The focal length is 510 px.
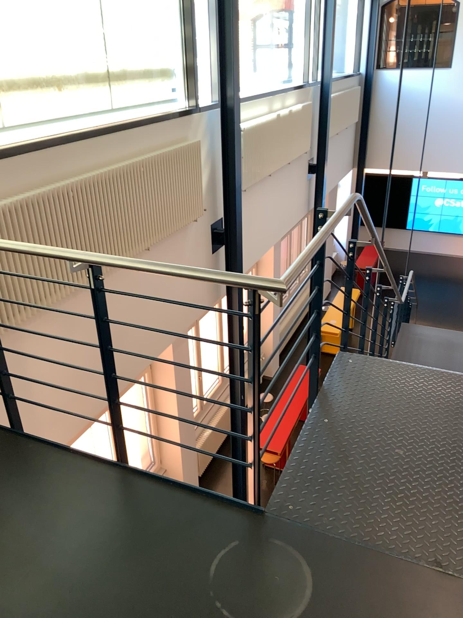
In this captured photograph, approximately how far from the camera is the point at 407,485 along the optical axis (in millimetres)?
2084

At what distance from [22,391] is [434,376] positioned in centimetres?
237

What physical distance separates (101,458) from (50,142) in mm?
2174

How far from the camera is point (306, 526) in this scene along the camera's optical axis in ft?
6.28

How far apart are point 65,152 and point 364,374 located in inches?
96.1

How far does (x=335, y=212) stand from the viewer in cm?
232

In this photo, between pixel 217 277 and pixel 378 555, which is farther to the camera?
pixel 378 555

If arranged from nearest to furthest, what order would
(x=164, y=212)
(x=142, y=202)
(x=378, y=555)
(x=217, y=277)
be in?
(x=217, y=277), (x=378, y=555), (x=142, y=202), (x=164, y=212)

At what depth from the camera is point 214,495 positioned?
2.08 metres

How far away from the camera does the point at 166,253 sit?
15.4 ft

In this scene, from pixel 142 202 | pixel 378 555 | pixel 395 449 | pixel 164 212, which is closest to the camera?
pixel 378 555

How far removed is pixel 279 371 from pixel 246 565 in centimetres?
72

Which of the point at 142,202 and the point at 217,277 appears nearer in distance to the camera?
the point at 217,277

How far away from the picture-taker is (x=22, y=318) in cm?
291

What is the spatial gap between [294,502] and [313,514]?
9 centimetres

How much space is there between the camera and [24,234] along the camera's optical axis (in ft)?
10.1

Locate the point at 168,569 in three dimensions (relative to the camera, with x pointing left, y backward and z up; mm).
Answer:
(214, -1766, -925)

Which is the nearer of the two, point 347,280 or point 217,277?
point 217,277

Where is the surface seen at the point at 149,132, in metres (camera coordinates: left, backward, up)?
(0.69, -4.36, 1.45)

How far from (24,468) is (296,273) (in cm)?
150

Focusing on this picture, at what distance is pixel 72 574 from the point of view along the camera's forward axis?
69.2 inches

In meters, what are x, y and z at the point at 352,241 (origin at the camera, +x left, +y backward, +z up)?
(-0.81, -3.40, 0.41)

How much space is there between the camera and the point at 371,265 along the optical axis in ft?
11.7
